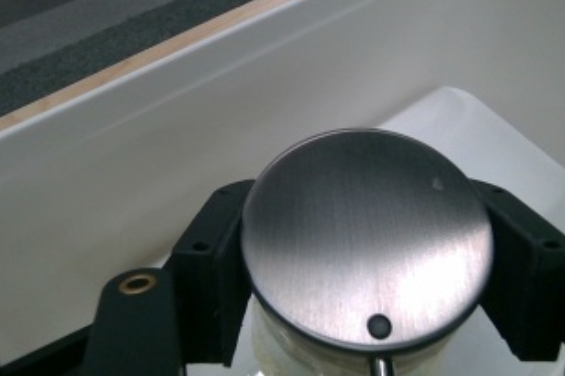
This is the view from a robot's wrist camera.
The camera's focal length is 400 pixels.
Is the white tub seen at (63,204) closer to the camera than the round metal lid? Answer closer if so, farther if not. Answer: farther
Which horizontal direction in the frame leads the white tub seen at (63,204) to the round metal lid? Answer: right
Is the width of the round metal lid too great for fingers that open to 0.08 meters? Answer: no
